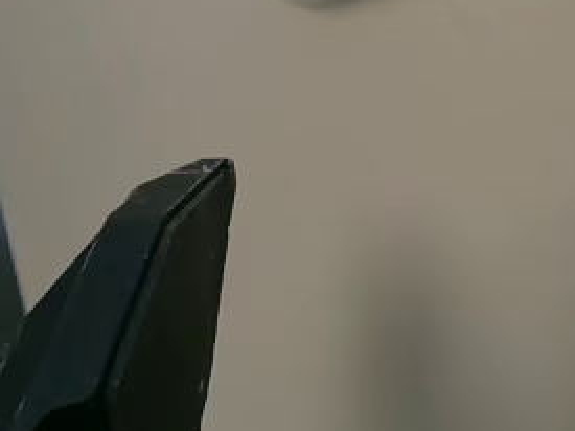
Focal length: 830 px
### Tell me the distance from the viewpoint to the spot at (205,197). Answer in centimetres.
Around 11.2 centimetres.

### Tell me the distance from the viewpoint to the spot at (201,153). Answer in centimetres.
Around 19.5 centimetres.

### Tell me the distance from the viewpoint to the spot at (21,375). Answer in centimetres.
Around 8.3 centimetres.

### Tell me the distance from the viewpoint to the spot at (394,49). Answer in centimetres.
Around 18.8 centimetres.

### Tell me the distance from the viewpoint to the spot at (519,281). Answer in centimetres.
Around 17.7 centimetres.

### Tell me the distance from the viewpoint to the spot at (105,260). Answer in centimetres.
Around 9.6 centimetres.

